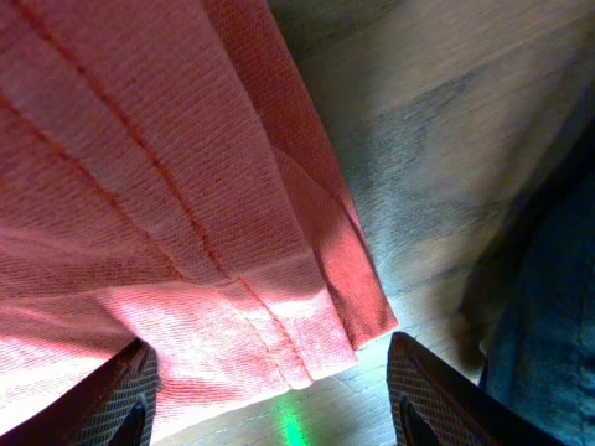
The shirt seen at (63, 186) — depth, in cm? The distance from the camera to the shirt seen at (63, 186) is 6 centimetres.
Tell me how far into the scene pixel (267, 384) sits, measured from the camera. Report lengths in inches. In camera coordinates, pixel (267, 384) has a depth of 4 inches.
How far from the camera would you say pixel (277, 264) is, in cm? In camera coordinates, pixel (277, 264) has a depth of 8 centimetres.
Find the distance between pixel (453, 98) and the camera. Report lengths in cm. The estimated depth of pixel (453, 98) from the camera is 8 centimetres.
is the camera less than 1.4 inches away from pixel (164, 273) nope
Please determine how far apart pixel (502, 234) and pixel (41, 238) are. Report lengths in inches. Measured in 3D, the distance from pixel (502, 234) to pixel (41, 238) is 4 inches.
